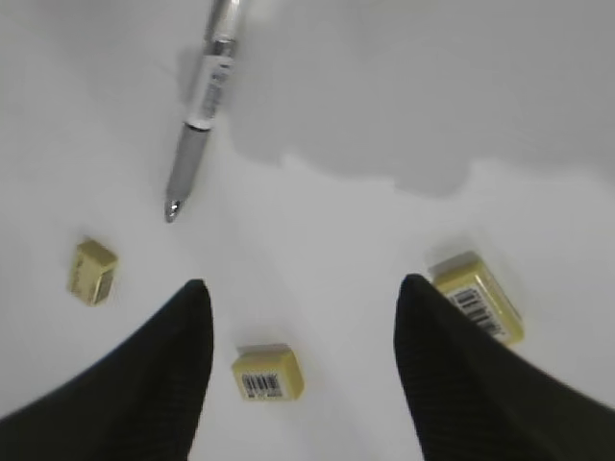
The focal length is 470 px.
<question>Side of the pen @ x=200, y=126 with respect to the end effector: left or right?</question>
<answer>Left, I think.</answer>
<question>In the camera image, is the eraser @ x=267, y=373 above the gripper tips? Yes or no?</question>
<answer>No.</answer>
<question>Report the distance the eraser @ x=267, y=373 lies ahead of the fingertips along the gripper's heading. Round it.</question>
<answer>8 centimetres.</answer>
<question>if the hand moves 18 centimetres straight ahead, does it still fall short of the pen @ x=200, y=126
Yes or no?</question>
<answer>no</answer>
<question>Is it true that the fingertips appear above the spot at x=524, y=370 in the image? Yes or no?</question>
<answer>Yes.</answer>
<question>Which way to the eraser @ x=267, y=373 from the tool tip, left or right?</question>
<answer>My answer: left.</answer>
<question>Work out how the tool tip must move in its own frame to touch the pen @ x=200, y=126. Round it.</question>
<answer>Move 5 centimetres to the left, 2 centimetres up and 11 centimetres forward.</answer>
